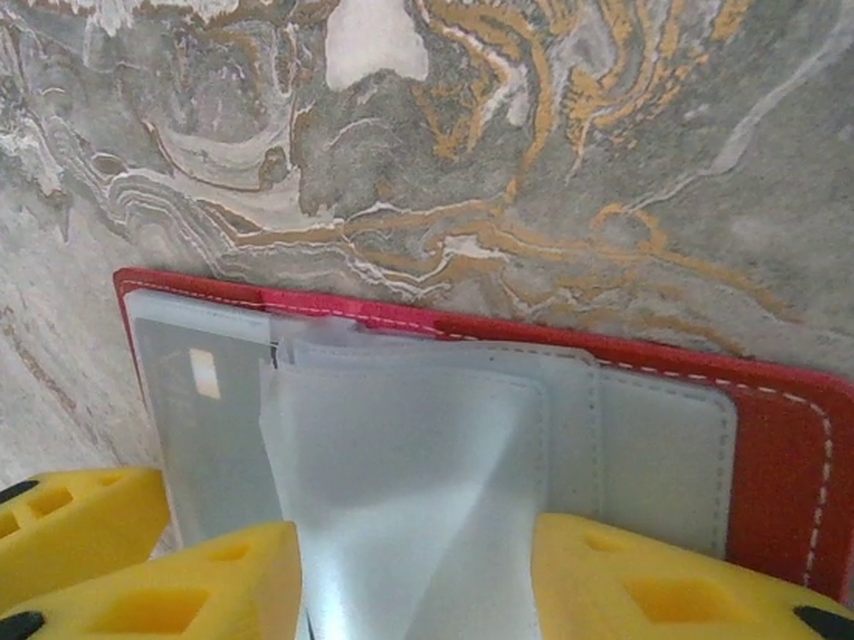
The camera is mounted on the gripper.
left or right of the gripper, the red card holder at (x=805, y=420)?
(A) left
(B) right

B

To aim at the red card holder, must I shift up or down in what my camera sees?
(A) up
(B) down

A

